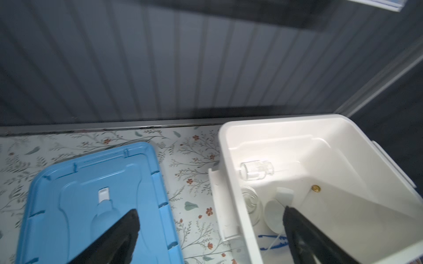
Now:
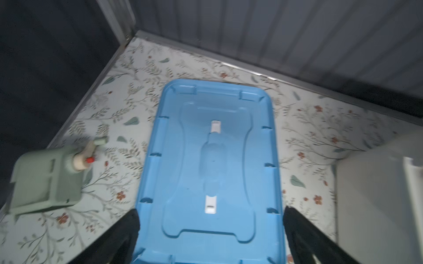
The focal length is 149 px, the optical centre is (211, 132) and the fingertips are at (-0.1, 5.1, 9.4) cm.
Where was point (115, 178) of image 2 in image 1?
out of view
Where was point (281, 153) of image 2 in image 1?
[173, 187]
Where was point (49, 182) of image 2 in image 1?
out of view
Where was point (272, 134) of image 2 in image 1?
[160, 175]
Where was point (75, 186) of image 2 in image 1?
out of view
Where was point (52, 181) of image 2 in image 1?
out of view
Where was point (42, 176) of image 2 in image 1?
out of view
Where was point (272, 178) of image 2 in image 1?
[168, 214]
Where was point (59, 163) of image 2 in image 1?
out of view
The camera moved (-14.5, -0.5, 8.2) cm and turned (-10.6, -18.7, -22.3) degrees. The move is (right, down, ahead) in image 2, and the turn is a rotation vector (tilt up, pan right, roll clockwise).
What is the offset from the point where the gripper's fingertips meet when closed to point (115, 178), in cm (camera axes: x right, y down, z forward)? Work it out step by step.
Same point in image 1: out of view, so can't triangulate
Estimated depth ≈ 26.9 cm
Right of the camera ≈ -17.5 cm
Down from the camera ≈ 7.9 cm
From the fingertips = (right, down, depth) - fingertips = (-17.5, 7.9, 26.9) - (-0.1, 5.1, 9.4) = (-17.4, 2.8, 17.5) cm
Between the fingers? no
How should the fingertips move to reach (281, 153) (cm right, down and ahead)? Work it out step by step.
Same point in image 1: (173, 187)
Lens distortion: small
Without the rotation = (173, 187) rotated by (10.6, 18.7, 22.3) degrees = (211, 148)
Shift in x = 211 - 281 = -70 px
Pixels from centre = 211 - 211 = 0 px
Depth = (focal length · move right - pixels from centre · move ahead) / shift = (149 · (-14.5) - 0 · 8.2) / (-70) = (-2160.5 - 0) / (-70) = -2160.5 / (-70) = 30.9 cm
Right of the camera ≈ 14.6 cm
Down from the camera ≈ 4.1 cm
From the fingertips = (right, down, depth) - fingertips = (14.6, 4.1, 30.9) - (-0.1, 5.1, 9.4) = (14.7, -1.0, 21.5) cm
Between the fingers? no
